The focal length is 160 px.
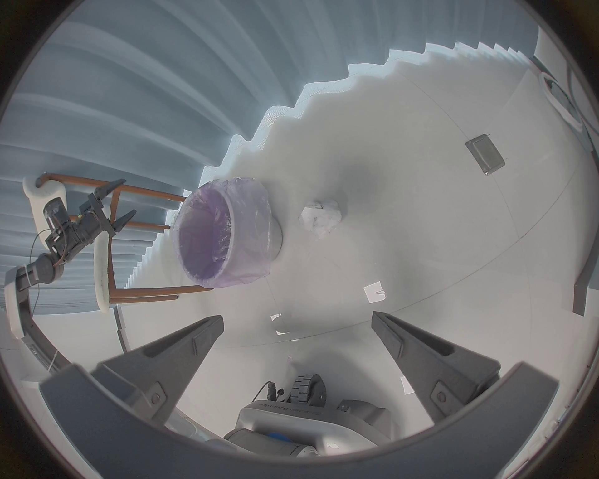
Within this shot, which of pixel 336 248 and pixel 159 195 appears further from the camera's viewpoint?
pixel 159 195

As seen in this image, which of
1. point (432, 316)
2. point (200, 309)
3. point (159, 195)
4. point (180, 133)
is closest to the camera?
point (432, 316)

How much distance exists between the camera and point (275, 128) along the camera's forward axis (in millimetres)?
574

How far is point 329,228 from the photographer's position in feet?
1.432

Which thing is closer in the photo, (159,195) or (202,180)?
(159,195)

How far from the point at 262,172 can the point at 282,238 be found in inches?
10.58

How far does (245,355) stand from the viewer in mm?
550

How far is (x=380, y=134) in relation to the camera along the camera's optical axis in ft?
1.381

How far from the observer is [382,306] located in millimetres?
391

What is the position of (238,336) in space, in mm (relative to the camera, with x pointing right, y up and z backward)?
(-242, -388, -568)

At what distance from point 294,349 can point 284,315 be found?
122mm

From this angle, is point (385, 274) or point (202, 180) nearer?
point (385, 274)

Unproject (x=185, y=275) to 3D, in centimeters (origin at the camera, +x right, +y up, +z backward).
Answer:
(-57.8, -18.2, -71.4)

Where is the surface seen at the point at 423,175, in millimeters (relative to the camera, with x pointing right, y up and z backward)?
(353, 182, -369)

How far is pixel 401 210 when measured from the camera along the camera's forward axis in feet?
1.283

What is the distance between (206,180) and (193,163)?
0.101 m

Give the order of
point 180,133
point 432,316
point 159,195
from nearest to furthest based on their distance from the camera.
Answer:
point 432,316
point 180,133
point 159,195

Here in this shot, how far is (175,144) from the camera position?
0.424m

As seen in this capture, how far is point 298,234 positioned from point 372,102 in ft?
1.761

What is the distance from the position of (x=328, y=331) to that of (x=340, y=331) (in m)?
0.037

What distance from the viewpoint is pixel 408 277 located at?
0.372 m

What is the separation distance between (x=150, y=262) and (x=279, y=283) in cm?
111.1

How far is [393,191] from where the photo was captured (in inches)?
15.83
